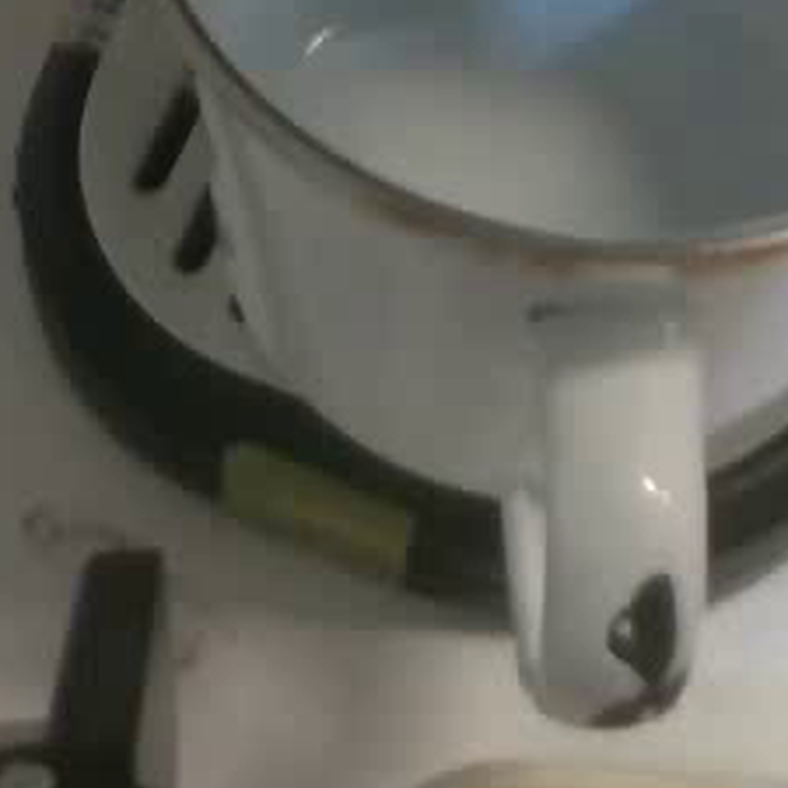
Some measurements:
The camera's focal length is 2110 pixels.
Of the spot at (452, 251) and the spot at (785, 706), the spot at (452, 251) is higher.
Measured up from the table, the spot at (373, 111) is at 19 mm.
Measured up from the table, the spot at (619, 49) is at 23 mm.
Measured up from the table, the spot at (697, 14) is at 33 mm.
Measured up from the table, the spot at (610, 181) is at 18 mm.
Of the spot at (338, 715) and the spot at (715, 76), the spot at (338, 715) is lower.
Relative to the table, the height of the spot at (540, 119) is 18 mm.
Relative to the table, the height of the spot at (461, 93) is 19 mm.
